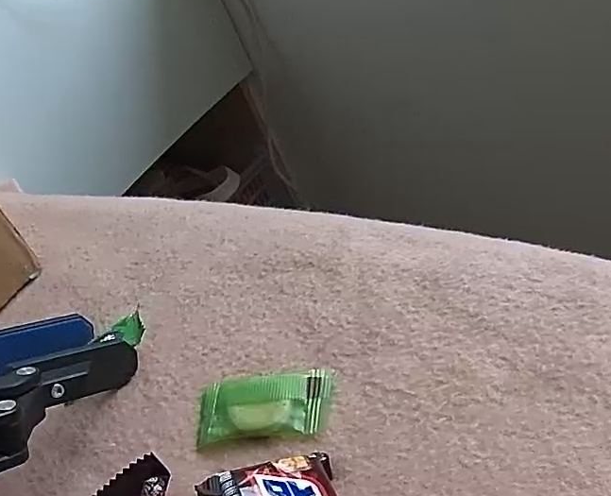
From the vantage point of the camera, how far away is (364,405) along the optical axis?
17.1 centimetres

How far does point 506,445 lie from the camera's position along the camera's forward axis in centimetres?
14.6

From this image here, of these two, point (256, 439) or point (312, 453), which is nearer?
point (312, 453)

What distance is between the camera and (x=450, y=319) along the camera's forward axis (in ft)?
0.605

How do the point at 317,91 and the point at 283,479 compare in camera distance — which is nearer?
the point at 283,479

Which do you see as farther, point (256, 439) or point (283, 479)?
point (256, 439)

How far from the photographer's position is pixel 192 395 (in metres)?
0.198

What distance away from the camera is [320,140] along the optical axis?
826 mm

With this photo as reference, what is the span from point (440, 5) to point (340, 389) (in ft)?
1.712

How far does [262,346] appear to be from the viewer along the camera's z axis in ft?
0.671

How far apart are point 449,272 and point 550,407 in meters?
0.064

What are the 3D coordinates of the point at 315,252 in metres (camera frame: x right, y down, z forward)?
(0.004, 0.002, 0.231)

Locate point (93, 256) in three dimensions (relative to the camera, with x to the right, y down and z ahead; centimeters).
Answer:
(-11.1, 0.1, 29.3)

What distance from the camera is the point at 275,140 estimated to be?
86.6 cm

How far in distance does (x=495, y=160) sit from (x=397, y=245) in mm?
513

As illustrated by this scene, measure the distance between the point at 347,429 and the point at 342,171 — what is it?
0.699m

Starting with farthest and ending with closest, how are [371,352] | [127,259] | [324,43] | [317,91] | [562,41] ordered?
1. [317,91]
2. [324,43]
3. [562,41]
4. [127,259]
5. [371,352]

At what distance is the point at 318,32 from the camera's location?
0.690m

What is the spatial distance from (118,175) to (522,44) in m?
0.461

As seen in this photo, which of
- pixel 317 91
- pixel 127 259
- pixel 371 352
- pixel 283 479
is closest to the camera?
pixel 283 479

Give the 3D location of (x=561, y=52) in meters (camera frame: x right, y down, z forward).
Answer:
(0.257, -0.212, 0.535)

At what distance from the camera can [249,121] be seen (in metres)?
0.841

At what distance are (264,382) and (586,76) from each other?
51.6cm
